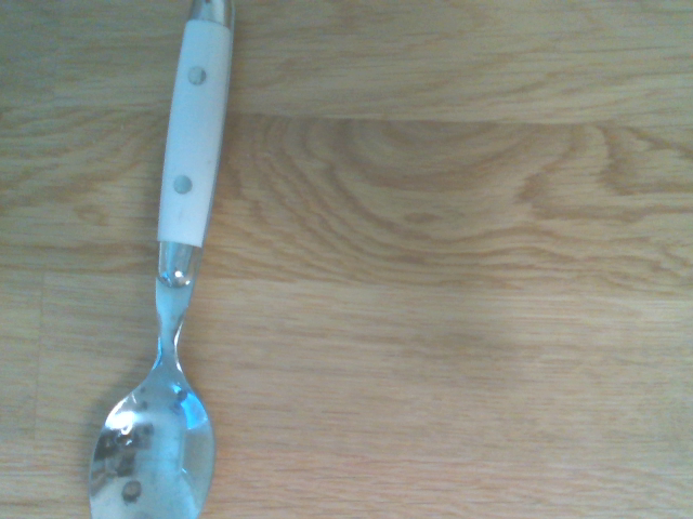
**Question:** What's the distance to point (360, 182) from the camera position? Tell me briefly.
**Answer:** Close to 20.3 centimetres.

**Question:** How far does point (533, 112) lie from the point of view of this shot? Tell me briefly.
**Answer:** The camera is 20.3 centimetres from point (533, 112).

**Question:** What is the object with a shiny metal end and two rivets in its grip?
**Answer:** a spoon

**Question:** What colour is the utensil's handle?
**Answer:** white

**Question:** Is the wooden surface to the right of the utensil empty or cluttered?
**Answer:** The wooden surface there is empty.

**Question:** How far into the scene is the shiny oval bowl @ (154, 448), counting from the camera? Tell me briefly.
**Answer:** Approximately 19.0 centimetres.

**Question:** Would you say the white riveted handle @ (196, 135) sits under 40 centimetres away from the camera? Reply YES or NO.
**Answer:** YES

